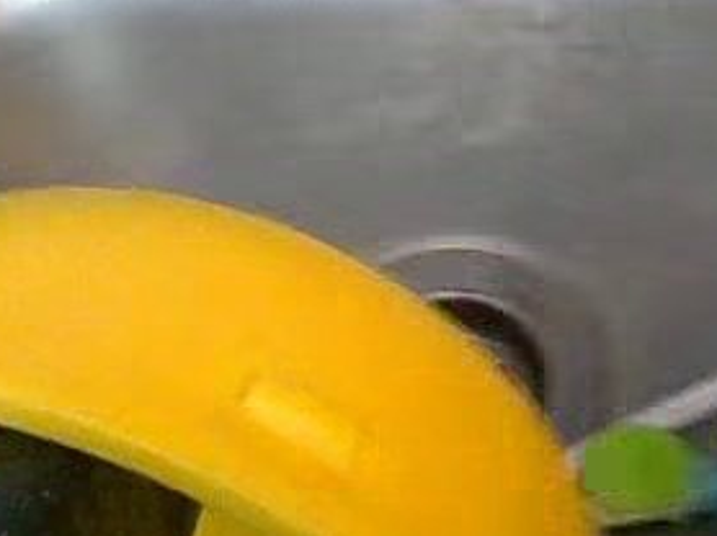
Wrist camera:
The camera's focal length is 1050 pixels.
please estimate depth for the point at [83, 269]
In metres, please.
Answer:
0.082 metres
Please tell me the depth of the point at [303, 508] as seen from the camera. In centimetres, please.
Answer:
6.3 centimetres
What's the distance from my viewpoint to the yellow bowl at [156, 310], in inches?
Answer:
3.0 inches
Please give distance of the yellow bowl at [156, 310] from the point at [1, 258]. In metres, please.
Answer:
0.014 metres
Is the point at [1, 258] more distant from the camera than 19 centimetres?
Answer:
No
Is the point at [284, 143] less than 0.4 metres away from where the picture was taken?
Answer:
Yes
